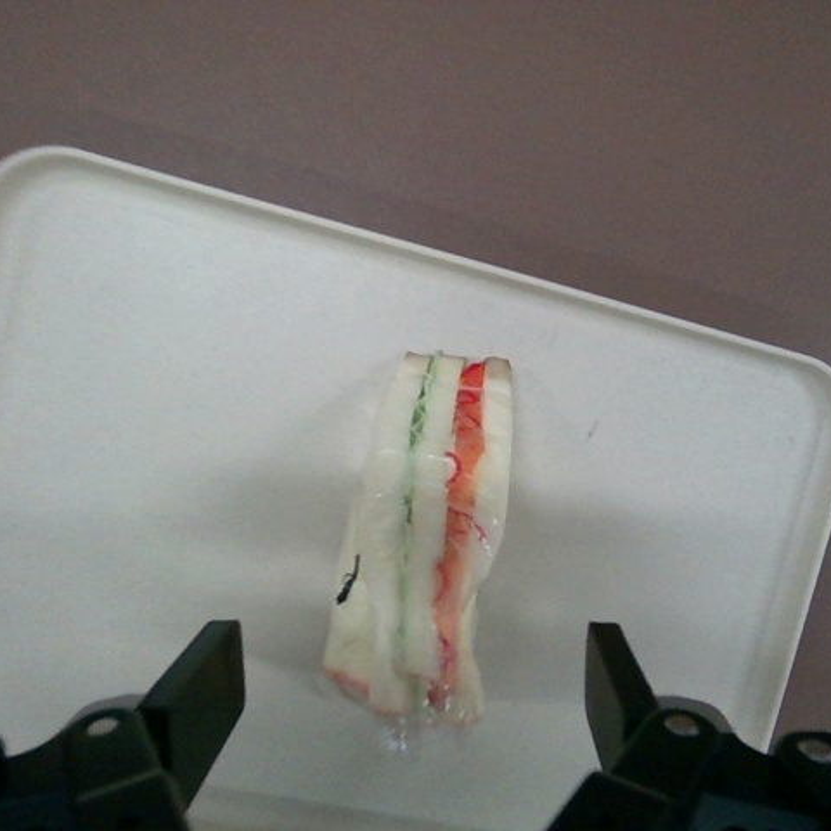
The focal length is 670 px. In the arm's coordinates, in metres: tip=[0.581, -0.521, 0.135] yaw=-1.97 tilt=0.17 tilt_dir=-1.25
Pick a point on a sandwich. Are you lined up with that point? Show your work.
Sandwich: at (428, 537)
Where the gripper would land: (410, 581)
Offset right in the image ≈ 0.006 m
Offset up in the image ≈ 0.013 m
Image right, in the arm's axes = (cos(yaw), sin(yaw)) = (cos(-1.97), sin(-1.97)) = (-0.389, -0.921)
Image up, in the arm's axes = (-sin(yaw), cos(yaw)) = (0.921, -0.389)
Move = offset right * image right + offset up * image up = 0.006 * (-0.389, -0.921) + 0.013 * (0.921, -0.389) = (0.010, -0.011) m
Target = tip + move = (0.581, -0.521) + (0.010, -0.011) = (0.591, -0.532) m
Distance to move = sqrt(0.010^2 + (-0.011)^2) = 0.015 m
Lined up (within 0.02 m)? 0.015 < 0.02, so yes
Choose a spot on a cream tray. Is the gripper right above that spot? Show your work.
Cream tray: at (135, 397)
Where the gripper would land: (410, 581)
Offset right in the image ≈ -0.108 m
Offset up in the image ≈ 0.058 m
Image right, in the arm's axes = (cos(yaw), sin(yaw)) = (cos(-1.97), sin(-1.97)) = (-0.389, -0.921)
Image up, in the arm's axes = (-sin(yaw), cos(yaw)) = (0.921, -0.389)
Move = offset right * image right + offset up * image up = -0.108 * (-0.389, -0.921) + 0.058 * (0.921, -0.389) = (0.095, 0.077) m
Target = tip + move = (0.581, -0.521) + (0.095, 0.077) = (0.676, -0.444) m
Distance to move = sqrt(0.095^2 + 0.077^2) = 0.122 m
Lined up (within 0.02 m)? 0.122 >= 0.02, so no
